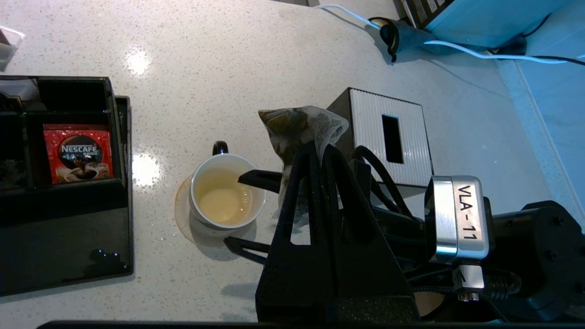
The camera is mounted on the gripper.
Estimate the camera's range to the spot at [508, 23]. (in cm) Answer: Somewhere near 72.5 centimetres.
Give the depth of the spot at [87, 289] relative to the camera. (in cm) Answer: Maybe 34.7 centimetres.
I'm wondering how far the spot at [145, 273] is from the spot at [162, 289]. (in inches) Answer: Around 1.2 inches, point to point.
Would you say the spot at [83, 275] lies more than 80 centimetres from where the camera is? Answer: No
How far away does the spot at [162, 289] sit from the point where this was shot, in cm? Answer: Approximately 37.5 centimetres.
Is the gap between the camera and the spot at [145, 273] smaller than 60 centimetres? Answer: Yes
